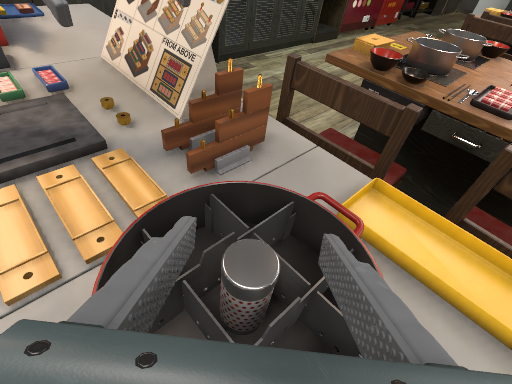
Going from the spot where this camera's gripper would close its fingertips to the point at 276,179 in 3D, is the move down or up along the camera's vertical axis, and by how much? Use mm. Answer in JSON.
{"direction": "up", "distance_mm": 59}

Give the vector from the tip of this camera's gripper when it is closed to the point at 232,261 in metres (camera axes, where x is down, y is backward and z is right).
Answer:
(0.029, -0.057, -0.024)

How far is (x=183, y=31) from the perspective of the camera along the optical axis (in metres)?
0.62

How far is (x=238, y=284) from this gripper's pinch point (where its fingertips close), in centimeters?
6.4

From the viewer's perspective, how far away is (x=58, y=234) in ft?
1.30

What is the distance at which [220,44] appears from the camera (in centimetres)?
277.8

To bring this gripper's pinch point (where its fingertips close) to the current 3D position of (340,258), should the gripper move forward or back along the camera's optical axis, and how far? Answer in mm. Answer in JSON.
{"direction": "back", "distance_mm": 42}

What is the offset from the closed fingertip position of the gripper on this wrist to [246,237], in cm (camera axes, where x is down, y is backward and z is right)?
(1.9, -13.4, -1.3)

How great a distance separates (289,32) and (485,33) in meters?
2.13

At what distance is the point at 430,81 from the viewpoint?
3.407 ft

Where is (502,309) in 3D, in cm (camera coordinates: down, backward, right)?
(16.1, -38.6, 33.7)

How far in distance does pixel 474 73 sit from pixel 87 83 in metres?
1.42

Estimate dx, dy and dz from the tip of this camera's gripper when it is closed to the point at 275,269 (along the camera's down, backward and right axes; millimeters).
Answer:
(36, -56, 16)

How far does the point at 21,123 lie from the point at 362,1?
15.437 feet

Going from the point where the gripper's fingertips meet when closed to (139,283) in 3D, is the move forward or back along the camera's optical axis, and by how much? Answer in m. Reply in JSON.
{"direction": "back", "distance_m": 0.094}

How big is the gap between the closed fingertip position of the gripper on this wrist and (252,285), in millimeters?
63

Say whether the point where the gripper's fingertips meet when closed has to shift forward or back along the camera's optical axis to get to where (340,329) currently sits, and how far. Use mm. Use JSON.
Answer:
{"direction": "forward", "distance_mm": 83}

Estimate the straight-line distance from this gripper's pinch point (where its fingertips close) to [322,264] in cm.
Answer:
4.8

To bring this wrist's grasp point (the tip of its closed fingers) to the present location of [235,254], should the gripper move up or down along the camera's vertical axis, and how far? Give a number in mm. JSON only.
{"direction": "down", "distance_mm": 24}

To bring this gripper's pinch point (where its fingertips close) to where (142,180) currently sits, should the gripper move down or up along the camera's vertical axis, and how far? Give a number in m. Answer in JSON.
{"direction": "up", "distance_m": 0.055}
